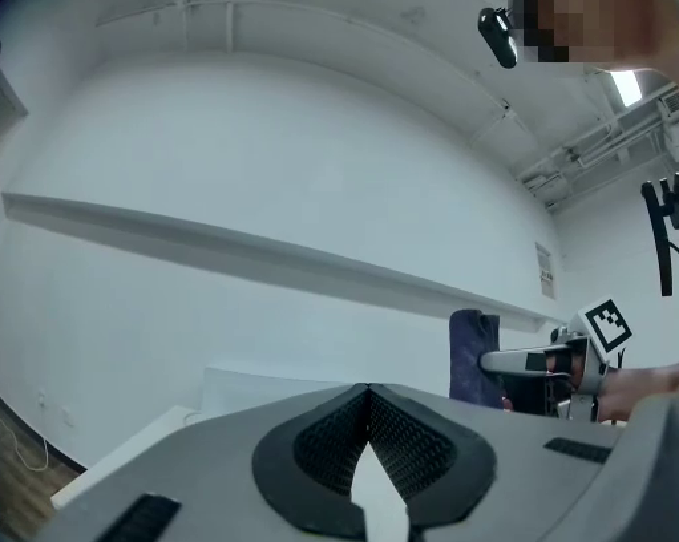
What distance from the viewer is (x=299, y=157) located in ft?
3.256

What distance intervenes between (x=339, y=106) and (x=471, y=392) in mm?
1649

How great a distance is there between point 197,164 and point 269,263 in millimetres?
625

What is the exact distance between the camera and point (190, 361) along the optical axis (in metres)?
0.751

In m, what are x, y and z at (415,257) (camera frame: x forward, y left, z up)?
(0.998, -0.394, 0.077)

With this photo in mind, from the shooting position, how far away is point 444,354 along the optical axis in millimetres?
1063

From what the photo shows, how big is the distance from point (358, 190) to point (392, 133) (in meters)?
0.662

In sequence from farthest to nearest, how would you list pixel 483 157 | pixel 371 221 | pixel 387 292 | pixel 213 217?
pixel 483 157
pixel 387 292
pixel 371 221
pixel 213 217

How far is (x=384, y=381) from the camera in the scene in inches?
36.49

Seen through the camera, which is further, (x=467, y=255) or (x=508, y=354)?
(x=467, y=255)

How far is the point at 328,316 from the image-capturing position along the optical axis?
0.968 metres

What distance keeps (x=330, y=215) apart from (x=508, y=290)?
1341mm

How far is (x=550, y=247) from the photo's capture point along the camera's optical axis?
5.277 feet

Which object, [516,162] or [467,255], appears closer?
[467,255]

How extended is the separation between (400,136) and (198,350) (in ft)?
5.783

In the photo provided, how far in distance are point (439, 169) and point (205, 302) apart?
165.9cm

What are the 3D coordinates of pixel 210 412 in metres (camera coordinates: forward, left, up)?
(0.392, 0.330, -0.339)

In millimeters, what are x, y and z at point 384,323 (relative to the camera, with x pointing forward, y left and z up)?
(1028, -240, -282)

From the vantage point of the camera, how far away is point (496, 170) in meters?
1.599

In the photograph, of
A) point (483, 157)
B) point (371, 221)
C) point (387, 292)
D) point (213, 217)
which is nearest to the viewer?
point (213, 217)

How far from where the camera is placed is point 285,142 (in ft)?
3.277

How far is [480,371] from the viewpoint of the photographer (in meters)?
0.186

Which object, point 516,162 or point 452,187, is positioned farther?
point 516,162
